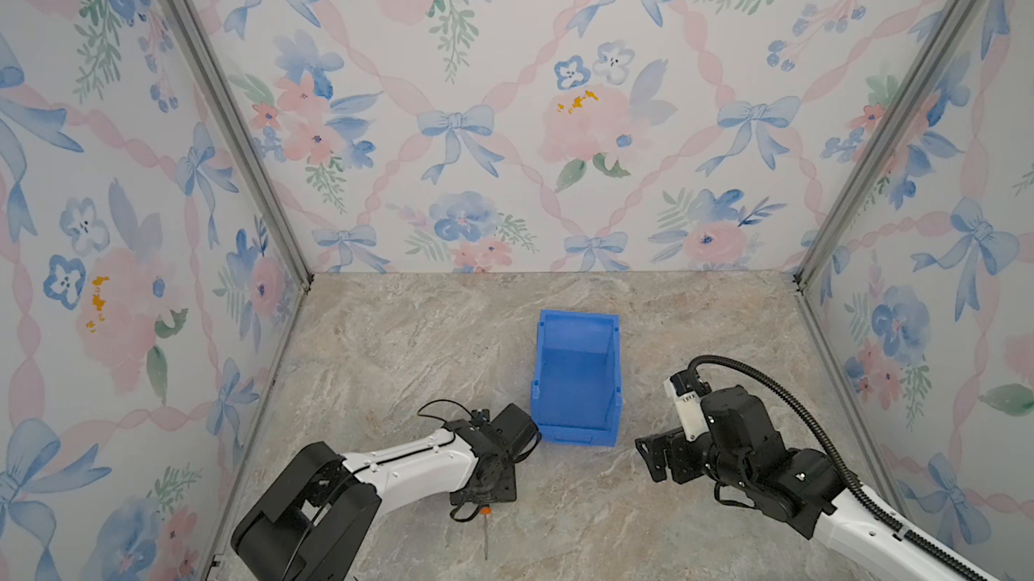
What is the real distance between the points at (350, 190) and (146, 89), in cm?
37.9
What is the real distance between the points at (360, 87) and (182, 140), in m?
0.300
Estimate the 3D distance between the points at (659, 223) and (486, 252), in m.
0.393
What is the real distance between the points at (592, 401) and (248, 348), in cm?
69.8
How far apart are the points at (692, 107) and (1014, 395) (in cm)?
65.8
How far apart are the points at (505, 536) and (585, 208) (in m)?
0.672
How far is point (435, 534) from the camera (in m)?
0.861
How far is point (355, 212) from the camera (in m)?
1.124
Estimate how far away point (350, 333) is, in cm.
112.7
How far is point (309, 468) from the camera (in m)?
0.479
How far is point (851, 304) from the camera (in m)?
1.093
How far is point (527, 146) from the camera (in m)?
1.018
